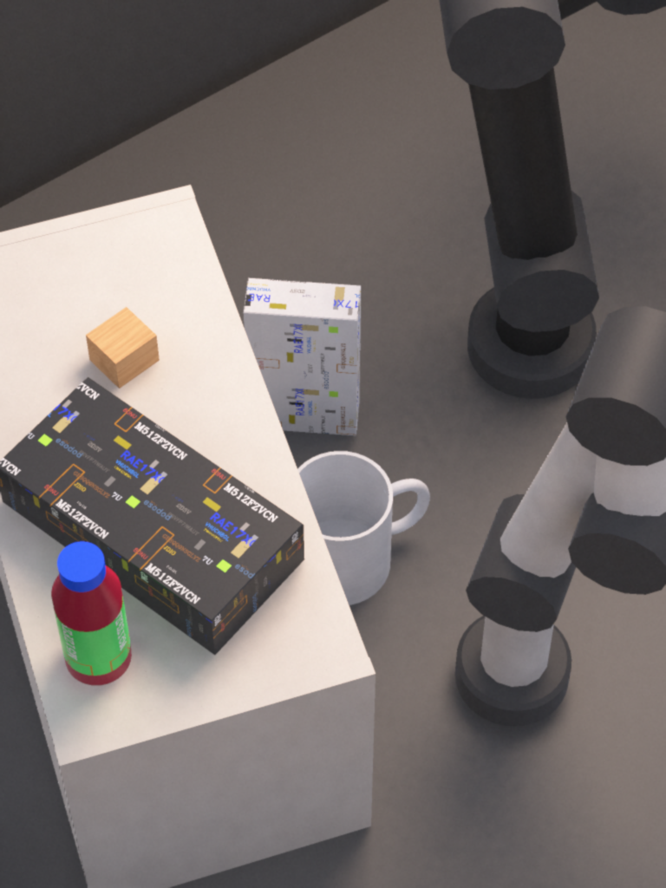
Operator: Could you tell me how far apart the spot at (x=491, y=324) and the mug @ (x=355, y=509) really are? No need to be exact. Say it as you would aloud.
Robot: twenty-two centimetres
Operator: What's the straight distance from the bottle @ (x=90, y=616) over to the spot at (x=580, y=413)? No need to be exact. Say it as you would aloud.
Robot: thirty-four centimetres
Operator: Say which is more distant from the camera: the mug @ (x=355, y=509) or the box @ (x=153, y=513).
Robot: the mug
